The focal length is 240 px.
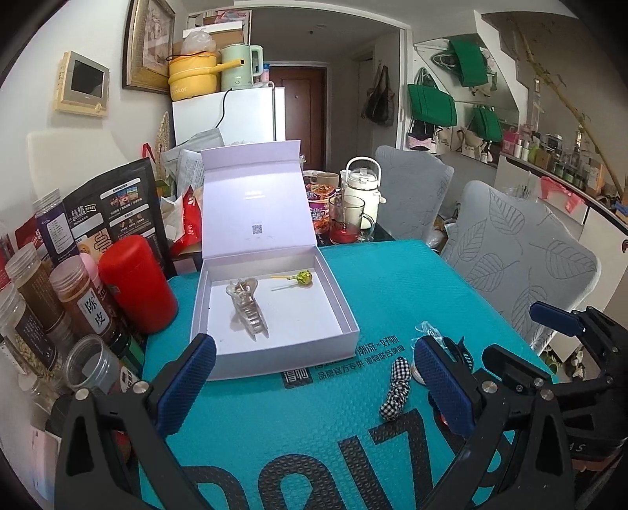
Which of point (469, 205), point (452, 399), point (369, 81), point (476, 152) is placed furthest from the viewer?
point (369, 81)

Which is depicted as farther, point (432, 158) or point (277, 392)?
point (432, 158)

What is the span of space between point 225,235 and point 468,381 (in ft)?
1.462

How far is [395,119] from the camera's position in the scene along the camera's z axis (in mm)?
1686

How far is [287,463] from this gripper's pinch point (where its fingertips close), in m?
0.198

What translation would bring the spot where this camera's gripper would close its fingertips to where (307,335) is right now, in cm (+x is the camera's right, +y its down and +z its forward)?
(-0.8, 7.1, 22.6)

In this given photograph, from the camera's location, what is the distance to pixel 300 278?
43.9 cm

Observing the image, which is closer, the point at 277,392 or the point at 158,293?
the point at 277,392

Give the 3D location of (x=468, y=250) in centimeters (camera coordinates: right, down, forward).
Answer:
(41.3, -4.1, 54.3)

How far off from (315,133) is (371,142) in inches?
63.18

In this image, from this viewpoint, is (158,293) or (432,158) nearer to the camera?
(158,293)

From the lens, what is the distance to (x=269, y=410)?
25.6cm

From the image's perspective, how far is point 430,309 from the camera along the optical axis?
39.4 centimetres

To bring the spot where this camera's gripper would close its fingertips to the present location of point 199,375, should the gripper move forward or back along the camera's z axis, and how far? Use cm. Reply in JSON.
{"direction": "back", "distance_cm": 4.2}

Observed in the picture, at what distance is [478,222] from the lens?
517 mm

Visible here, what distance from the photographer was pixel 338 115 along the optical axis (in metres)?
3.068

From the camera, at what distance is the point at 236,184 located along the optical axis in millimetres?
481

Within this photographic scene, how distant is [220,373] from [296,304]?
177 millimetres

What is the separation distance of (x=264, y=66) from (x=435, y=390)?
1.322 m

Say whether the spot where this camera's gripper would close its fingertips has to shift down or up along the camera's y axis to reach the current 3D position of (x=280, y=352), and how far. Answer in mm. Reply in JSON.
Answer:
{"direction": "down", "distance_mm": 72}

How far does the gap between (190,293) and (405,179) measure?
836 millimetres

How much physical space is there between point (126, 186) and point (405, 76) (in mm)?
2064

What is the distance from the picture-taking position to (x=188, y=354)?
86mm

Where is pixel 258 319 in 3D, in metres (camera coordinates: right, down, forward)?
(-0.085, 0.084, 0.361)

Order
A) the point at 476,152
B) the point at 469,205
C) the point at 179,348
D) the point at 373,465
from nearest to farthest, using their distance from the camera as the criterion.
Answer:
the point at 373,465 < the point at 179,348 < the point at 469,205 < the point at 476,152

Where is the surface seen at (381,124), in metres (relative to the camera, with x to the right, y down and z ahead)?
(0.670, -1.365, 1.985)

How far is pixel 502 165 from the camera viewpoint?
3.884 ft
